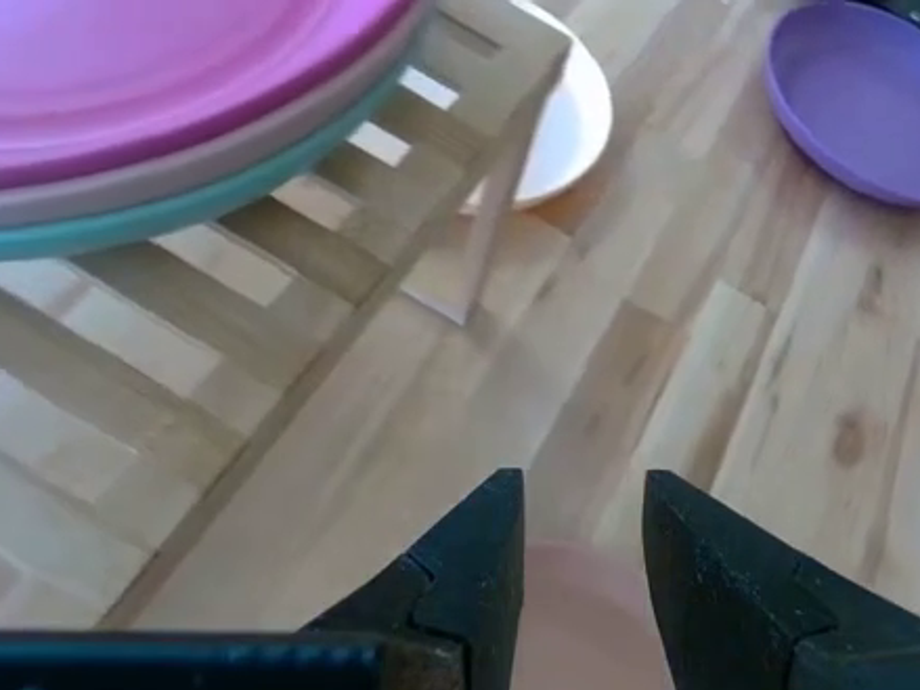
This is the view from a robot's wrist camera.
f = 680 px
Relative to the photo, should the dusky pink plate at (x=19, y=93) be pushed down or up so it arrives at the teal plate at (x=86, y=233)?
Down
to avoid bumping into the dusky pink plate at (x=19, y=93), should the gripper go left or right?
Right
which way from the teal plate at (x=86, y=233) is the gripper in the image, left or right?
Right
